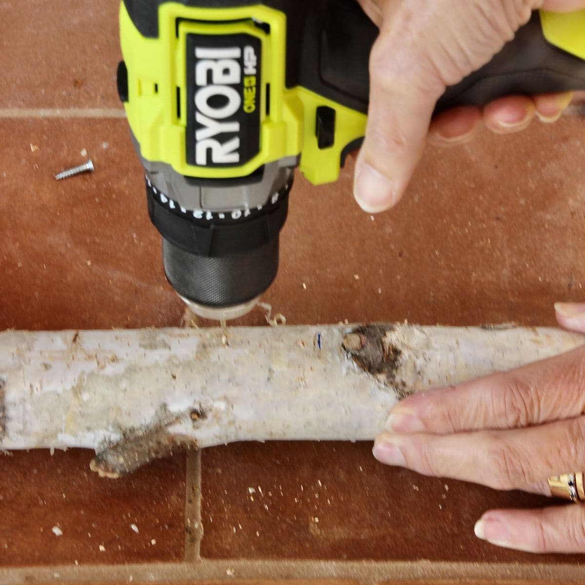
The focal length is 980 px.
A ruler laid along the screw at pixel (76, 170) would read about 20 mm.
The camera is separated from the drill chuck at pixel (219, 251) by 346 mm.
The camera sees the screw at pixel (76, 170) at a depth of 479 mm.
The physical width of the drill chuck at pixel (219, 251) comes out to 46 mm.
